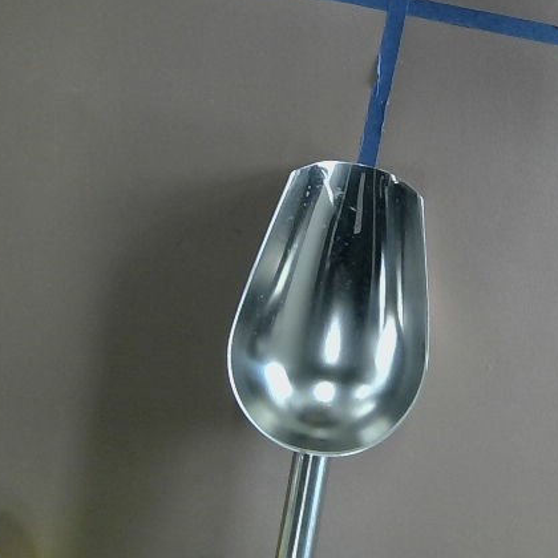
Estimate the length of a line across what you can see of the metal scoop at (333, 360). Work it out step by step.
Real span ≈ 9.9 cm
Edge pixels: (229, 360), (427, 360)
Span in the image = 427 - 229 = 198 px
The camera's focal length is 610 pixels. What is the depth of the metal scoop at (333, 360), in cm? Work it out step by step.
Depth = focal length * real span / span in the image = 610 * 9.9 / 198 = 30.5 cm
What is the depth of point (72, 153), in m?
0.338
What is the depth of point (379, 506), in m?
0.349
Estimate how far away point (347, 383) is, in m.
0.314
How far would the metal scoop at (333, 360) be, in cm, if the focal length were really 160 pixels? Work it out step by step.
Depth = focal length * real span / span in the image = 160 * 9.9 / 198 = 8.0 cm
